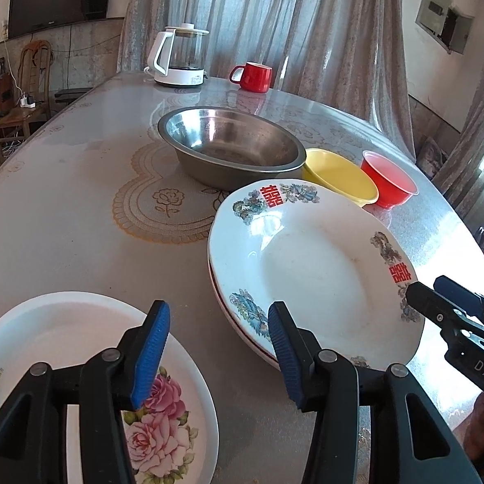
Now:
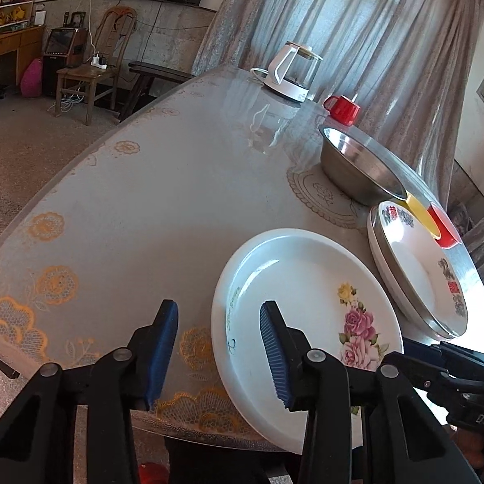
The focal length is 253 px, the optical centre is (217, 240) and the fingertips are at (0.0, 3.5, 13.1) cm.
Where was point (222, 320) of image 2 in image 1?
out of view
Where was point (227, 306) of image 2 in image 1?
out of view
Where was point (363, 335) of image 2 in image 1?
[168, 412]
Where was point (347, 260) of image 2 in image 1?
[113, 314]
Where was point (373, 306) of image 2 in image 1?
[174, 373]
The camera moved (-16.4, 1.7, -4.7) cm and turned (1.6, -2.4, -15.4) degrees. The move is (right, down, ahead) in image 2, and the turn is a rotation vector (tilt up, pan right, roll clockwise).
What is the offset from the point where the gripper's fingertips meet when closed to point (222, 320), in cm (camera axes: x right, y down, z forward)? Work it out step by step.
Same point in image 1: out of view, so can't triangulate
Estimated depth ≈ 11.7 cm
Right of the camera ≈ 0.2 cm
Down from the camera ≈ 3.9 cm
From the fingertips = (right, down, depth) − fingertips = (0.2, 3.9, 11.7) − (0.0, 3.5, 13.1) = (0.2, 0.4, -1.4) cm
Between the fingers? yes
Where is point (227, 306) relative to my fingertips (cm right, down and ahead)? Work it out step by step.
Same point in image 1: out of view, so can't triangulate
Estimated depth ≈ 12.4 cm
Right of the camera = (x − centre x) × depth / focal length = (227 − 217) × 12.4 / 253 = 0.5 cm
Down from the camera = (y − centre y) × depth / focal length = (306 − 240) × 12.4 / 253 = 3.2 cm
From the fingertips = (right, down, depth) − fingertips = (0.5, 3.2, 12.4) − (0.0, 3.5, 13.1) = (0.5, -0.3, -0.7) cm
Between the fingers? yes
